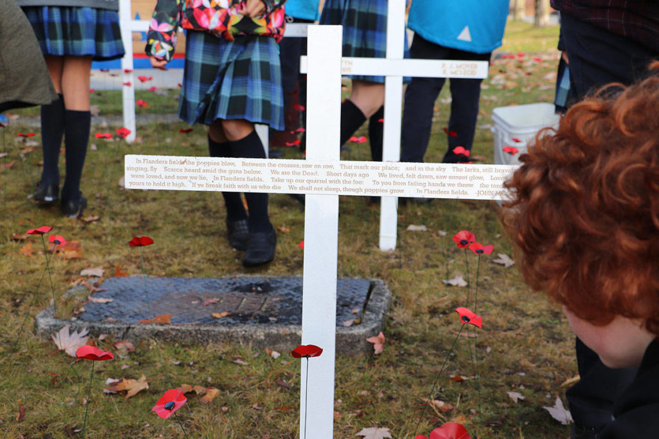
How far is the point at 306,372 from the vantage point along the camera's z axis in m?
1.53

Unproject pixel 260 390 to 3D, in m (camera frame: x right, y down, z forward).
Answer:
(-0.23, 0.58, 2.16)

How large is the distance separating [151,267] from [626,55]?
233cm

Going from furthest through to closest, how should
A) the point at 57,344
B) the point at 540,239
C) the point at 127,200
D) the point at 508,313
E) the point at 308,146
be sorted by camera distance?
1. the point at 127,200
2. the point at 508,313
3. the point at 57,344
4. the point at 308,146
5. the point at 540,239

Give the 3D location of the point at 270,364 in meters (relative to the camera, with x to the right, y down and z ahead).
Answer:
(-0.21, 0.53, 2.32)

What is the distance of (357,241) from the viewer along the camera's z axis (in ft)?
11.5

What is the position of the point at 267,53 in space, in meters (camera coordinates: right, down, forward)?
(-0.28, -0.76, 2.92)

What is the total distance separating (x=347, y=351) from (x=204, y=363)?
53 centimetres

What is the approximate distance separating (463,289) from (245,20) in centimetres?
158

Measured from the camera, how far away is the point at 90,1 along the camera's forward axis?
3418mm

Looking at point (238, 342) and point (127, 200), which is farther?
point (127, 200)

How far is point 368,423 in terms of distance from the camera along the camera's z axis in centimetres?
200

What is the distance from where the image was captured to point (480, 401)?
2133mm

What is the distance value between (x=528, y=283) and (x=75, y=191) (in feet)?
10.5

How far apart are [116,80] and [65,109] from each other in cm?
445

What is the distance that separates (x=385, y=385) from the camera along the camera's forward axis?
2.22m

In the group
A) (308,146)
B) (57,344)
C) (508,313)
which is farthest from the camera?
(508,313)

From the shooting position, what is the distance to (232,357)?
2346mm

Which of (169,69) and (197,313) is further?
(169,69)

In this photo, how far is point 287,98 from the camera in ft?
17.2

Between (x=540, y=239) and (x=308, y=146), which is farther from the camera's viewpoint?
(x=308, y=146)

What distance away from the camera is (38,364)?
2264mm

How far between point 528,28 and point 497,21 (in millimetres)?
15796
